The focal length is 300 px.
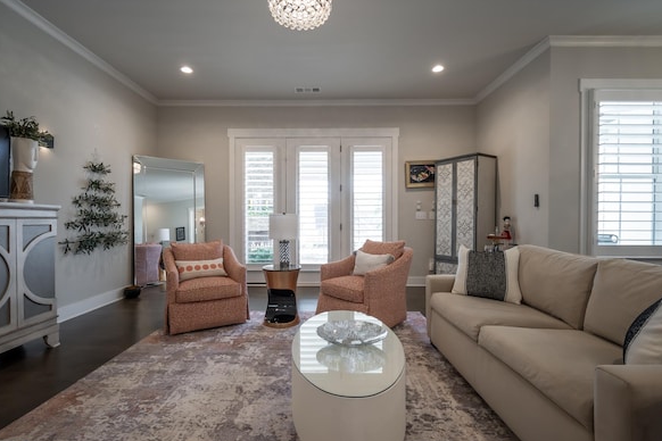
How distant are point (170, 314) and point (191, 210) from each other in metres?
2.27

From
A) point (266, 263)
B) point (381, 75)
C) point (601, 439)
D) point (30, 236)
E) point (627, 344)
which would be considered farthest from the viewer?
point (266, 263)

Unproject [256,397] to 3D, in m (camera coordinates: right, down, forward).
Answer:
(-0.46, 1.08, 1.79)

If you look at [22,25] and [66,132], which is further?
[66,132]

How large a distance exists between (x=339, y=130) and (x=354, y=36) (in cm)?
173

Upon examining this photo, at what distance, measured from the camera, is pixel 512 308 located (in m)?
2.08

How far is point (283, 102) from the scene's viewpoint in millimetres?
4726

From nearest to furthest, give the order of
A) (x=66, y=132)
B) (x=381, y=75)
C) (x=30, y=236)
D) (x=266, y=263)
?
(x=30, y=236) → (x=66, y=132) → (x=381, y=75) → (x=266, y=263)

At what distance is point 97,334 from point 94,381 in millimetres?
990

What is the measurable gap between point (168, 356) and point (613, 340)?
2.86 m

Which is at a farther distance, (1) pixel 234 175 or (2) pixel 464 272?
(1) pixel 234 175

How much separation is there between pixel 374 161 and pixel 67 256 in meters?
4.14

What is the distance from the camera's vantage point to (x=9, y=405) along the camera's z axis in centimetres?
166

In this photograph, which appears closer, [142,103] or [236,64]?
[236,64]

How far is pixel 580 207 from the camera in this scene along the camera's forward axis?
127 inches

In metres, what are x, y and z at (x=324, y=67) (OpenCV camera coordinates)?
(-0.09, -1.90, 3.70)

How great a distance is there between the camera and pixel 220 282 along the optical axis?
2884 millimetres

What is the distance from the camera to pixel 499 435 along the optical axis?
1.52 m

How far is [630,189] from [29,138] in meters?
5.66

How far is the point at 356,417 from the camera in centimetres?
110

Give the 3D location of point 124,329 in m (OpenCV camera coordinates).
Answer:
(-2.04, 1.07, 2.85)

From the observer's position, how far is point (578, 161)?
3.23m

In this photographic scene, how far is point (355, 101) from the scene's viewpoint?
4.76 metres
